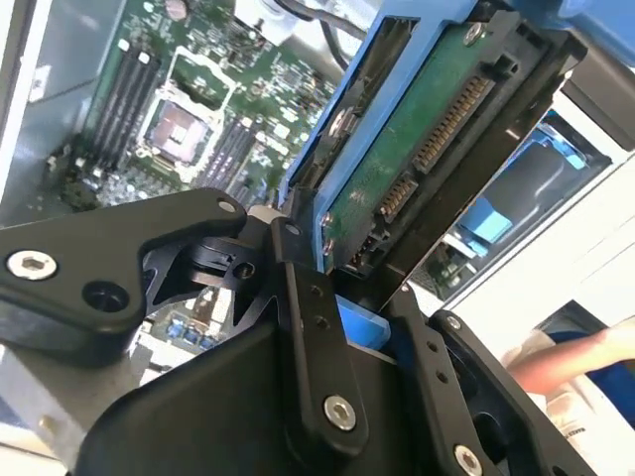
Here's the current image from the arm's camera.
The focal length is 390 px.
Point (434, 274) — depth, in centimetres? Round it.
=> 41 centimetres
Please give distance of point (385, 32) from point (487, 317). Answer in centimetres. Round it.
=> 59 centimetres
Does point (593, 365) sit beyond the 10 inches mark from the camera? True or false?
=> true
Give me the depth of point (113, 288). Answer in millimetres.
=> 66 millimetres
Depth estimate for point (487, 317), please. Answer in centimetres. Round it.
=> 63 centimetres
